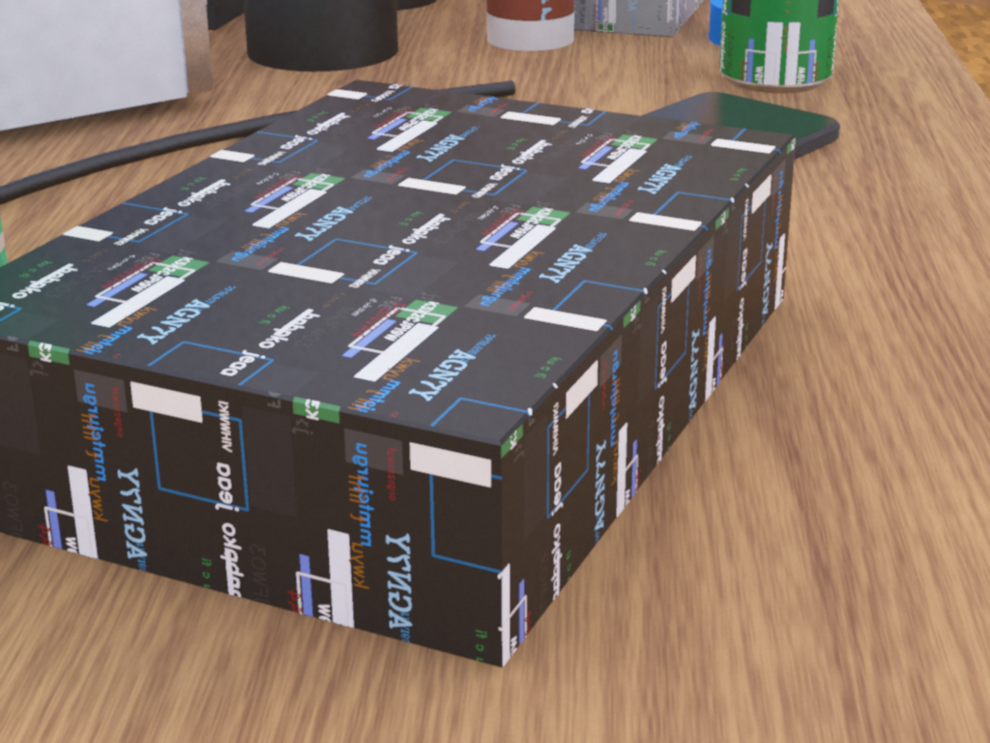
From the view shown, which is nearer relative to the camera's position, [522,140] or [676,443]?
[676,443]

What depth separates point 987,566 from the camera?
0.407 metres

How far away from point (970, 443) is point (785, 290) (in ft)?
0.374

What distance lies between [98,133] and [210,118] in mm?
50

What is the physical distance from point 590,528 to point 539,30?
475 millimetres

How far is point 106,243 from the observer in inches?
17.65

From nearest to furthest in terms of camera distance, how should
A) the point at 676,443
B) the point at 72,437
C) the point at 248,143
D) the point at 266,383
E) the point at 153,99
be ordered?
the point at 266,383, the point at 72,437, the point at 676,443, the point at 248,143, the point at 153,99

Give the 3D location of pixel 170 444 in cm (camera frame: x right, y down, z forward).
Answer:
(-7.5, 1.7, 38.6)

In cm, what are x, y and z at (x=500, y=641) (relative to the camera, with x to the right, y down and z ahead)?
(0.1, 6.0, 36.7)

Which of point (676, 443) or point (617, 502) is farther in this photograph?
point (676, 443)

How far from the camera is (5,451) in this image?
41.0cm

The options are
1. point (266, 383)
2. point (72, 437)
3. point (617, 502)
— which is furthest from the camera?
point (617, 502)

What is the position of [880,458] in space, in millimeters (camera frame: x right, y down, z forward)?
(106, 24, 457)

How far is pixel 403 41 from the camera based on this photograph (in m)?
0.859

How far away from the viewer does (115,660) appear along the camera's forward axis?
375 millimetres

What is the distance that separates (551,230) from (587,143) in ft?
0.251

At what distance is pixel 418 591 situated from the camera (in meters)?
0.372

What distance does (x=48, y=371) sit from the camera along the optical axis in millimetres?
393

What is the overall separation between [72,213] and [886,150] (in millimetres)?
330

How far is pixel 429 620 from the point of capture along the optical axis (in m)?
0.374

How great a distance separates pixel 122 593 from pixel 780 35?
0.465 meters

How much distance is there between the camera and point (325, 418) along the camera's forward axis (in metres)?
0.363
